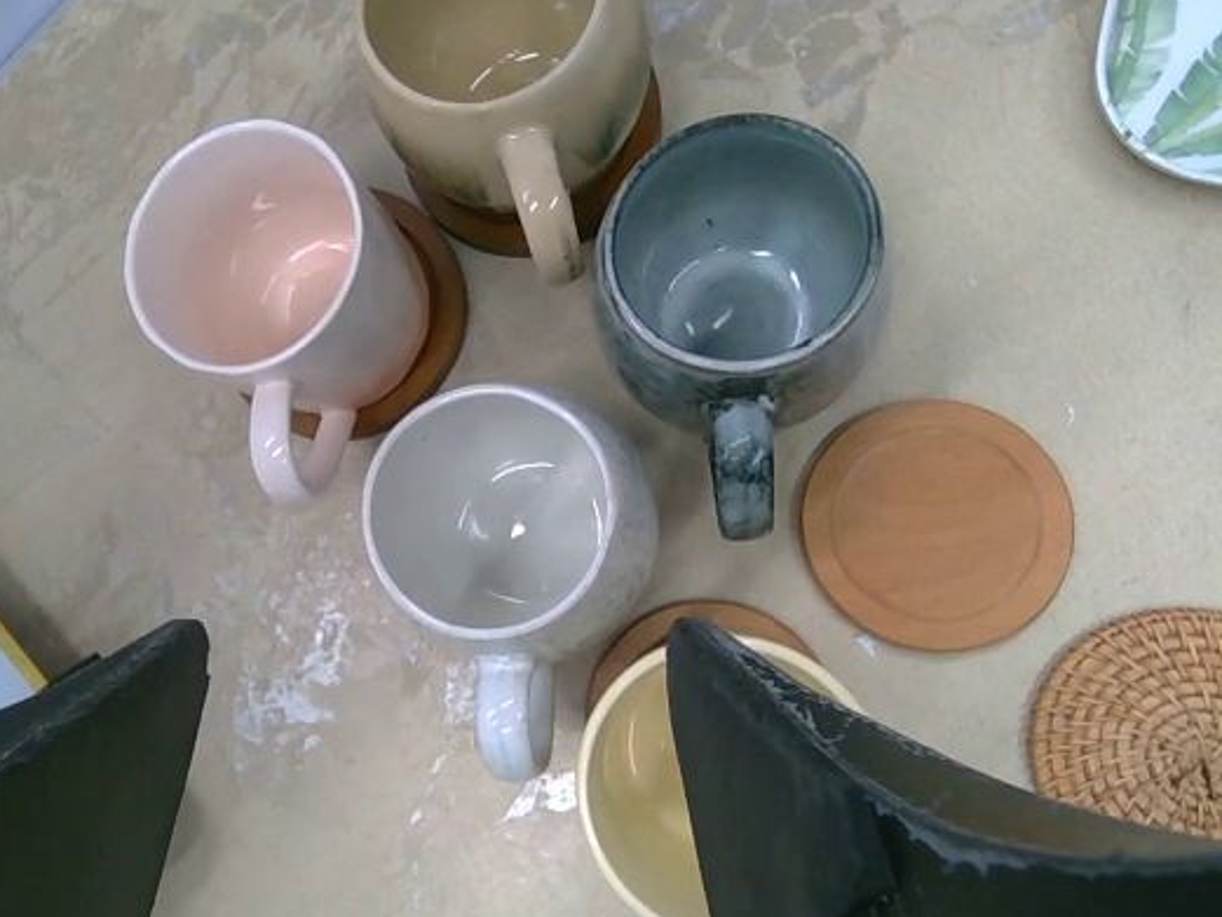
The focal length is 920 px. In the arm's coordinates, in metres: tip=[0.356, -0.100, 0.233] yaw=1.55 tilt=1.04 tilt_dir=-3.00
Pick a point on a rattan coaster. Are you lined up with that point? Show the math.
Rattan coaster: pixel (1143, 716)
Going straight down, the gripper lands at: (579, 649)
Gap right in the picture ≈ 0.178 m
Gap up in the picture ≈ -0.022 m
Picture right, in the arm's axes = (cos(yaw), sin(yaw)) = (cos(1.55), sin(1.55)) = (0.021, 1.000)
Picture up, in the arm's axes = (-sin(yaw), cos(yaw)) = (-1.000, 0.021)
Move = gap right · picture right + gap up · picture up = 0.178 · (0.021, 1.000) + (-0.022) · (-1.000, 0.021) = (0.026, 0.178) m
New position = tip + move = (0.356, -0.100) + (0.026, 0.178) = (0.382, 0.078) m
Distance to move = √(0.026² + 0.178²) = 0.180 m
Lined up (within 0.02 m)? 0.180 ≥ 0.02, so no
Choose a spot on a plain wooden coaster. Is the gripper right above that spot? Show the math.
Plain wooden coaster: pixel (937, 521)
Going straight down, the gripper lands at: (579, 649)
Gap right in the picture ≈ 0.119 m
Gap up in the picture ≈ 0.044 m
Picture right, in the arm's axes = (cos(yaw), sin(yaw)) = (cos(1.55), sin(1.55)) = (0.021, 1.000)
Picture up, in the arm's axes = (-sin(yaw), cos(yaw)) = (-1.000, 0.021)
Move = gap right · picture right + gap up · picture up = 0.119 · (0.021, 1.000) + 0.044 · (-1.000, 0.021) = (-0.042, 0.120) m
New position = tip + move = (0.356, -0.100) + (-0.042, 0.120) = (0.314, 0.020) m
Distance to move = √((-0.042)² + 0.120²) = 0.127 m
Lined up (within 0.02 m)? 0.127 ≥ 0.02, so no
